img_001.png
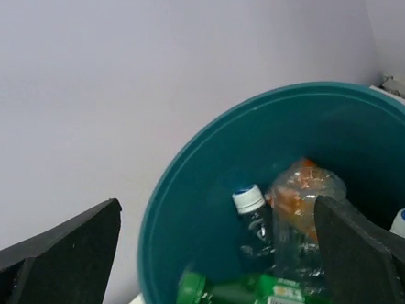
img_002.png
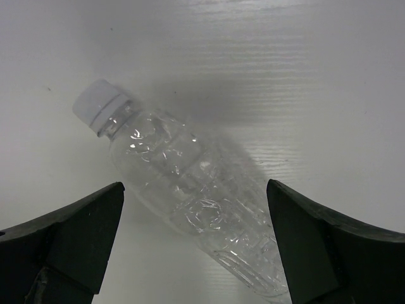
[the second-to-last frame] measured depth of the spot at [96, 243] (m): 0.124
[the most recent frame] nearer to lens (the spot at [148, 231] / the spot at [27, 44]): spot at [27, 44]
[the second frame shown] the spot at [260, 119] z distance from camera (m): 0.196
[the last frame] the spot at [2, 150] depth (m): 0.211
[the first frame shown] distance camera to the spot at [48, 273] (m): 0.093
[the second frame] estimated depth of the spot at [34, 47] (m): 0.179
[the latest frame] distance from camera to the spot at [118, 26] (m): 0.173
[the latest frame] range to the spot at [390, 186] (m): 0.216
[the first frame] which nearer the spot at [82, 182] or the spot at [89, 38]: spot at [89, 38]
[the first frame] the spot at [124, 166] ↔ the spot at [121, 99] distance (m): 0.106
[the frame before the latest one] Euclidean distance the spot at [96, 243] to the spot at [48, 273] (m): 0.032
